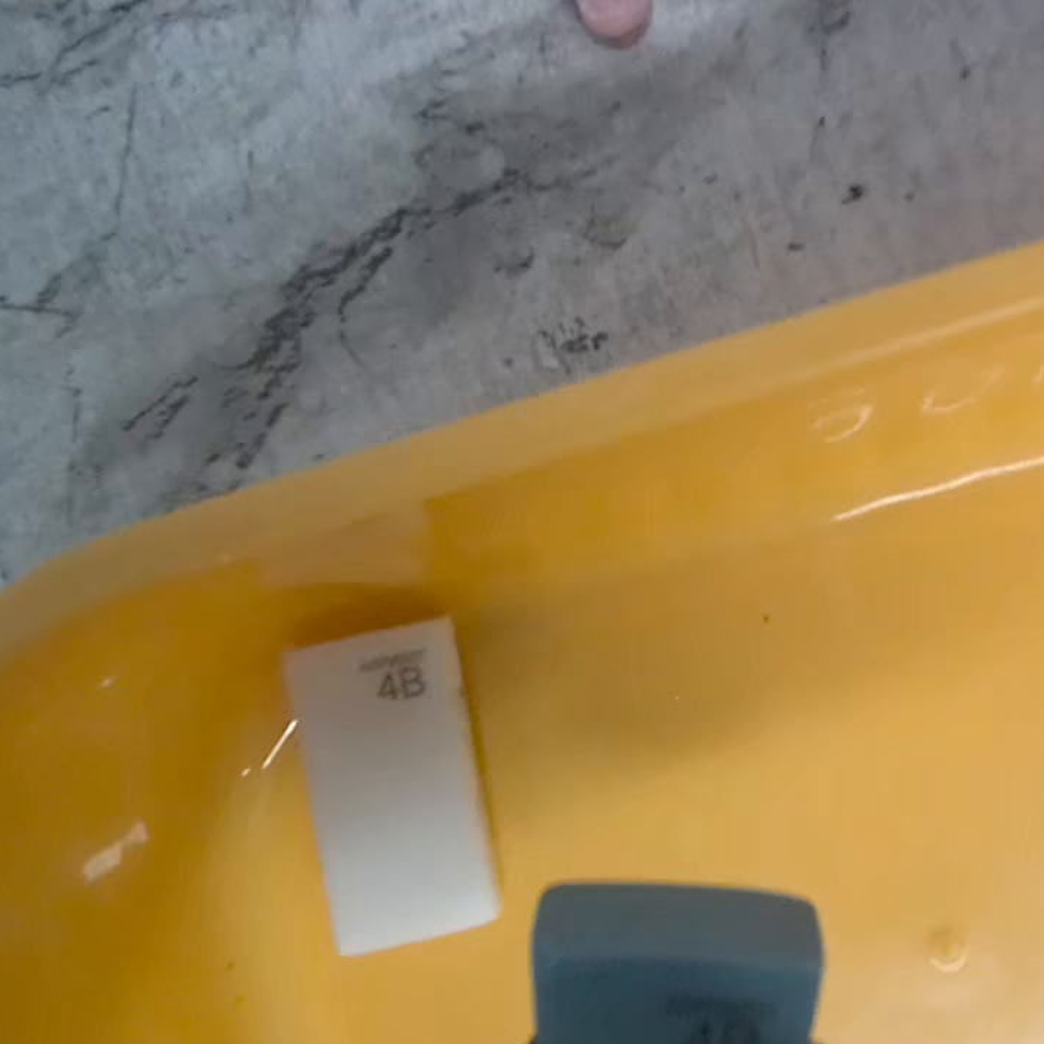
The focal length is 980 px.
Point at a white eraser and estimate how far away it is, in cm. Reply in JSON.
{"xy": [392, 800], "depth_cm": 14.5}
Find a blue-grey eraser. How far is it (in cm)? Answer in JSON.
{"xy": [674, 980], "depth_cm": 7.7}
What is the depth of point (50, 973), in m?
0.124
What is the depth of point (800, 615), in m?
0.147
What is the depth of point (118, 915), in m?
0.136
